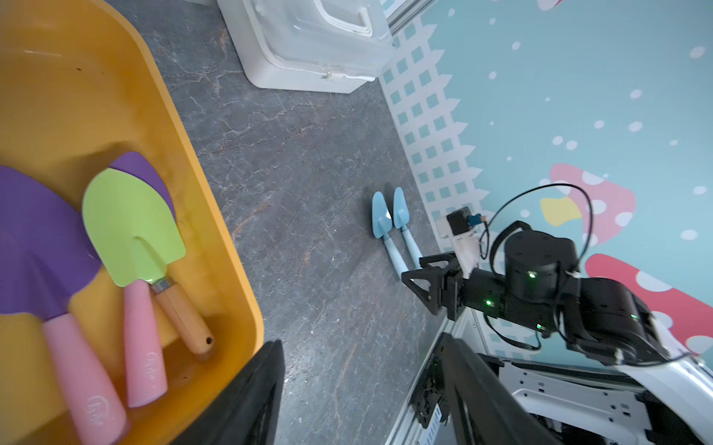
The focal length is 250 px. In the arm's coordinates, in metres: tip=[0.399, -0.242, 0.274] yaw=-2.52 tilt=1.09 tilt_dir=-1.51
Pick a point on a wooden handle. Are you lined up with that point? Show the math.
Wooden handle: pixel (181, 312)
Where the gripper would land, going straight down: (190, 335)
Gap right in the picture ≈ -0.011 m
Gap up in the picture ≈ 0.019 m
Picture right, in the arm's axes = (cos(yaw), sin(yaw)) = (cos(-2.52), sin(-2.52)) = (-0.813, -0.582)
Picture up, in the arm's axes = (-sin(yaw), cos(yaw)) = (0.582, -0.813)
Move = gap right × picture right + gap up × picture up = -0.011 × (-0.813, -0.582) + 0.019 × (0.582, -0.813) = (0.020, -0.009) m
Target = tip + move = (0.399, -0.242) + (0.020, -0.009) = (0.419, -0.251) m
Length of the move = √(0.020² + (-0.009)²) = 0.022 m
Lined up (within 0.02 m)? 0.022 ≥ 0.02, so no
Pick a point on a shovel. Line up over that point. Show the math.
Shovel: pixel (130, 223)
Where the gripper would land, going straight down: (190, 335)
Gap right in the picture ≈ -0.068 m
Gap up in the picture ≈ 0.093 m
Picture right, in the arm's axes = (cos(yaw), sin(yaw)) = (cos(-2.52), sin(-2.52)) = (-0.813, -0.582)
Picture up, in the arm's axes = (-sin(yaw), cos(yaw)) = (0.582, -0.813)
Move = gap right × picture right + gap up × picture up = -0.068 × (-0.813, -0.582) + 0.093 × (0.582, -0.813) = (0.109, -0.036) m
Target = tip + move = (0.399, -0.242) + (0.109, -0.036) = (0.508, -0.278) m
Length of the move = √(0.109² + (-0.036)²) = 0.115 m
Lined up before the move (within 0.02 m)? 0.115 ≥ 0.02, so no
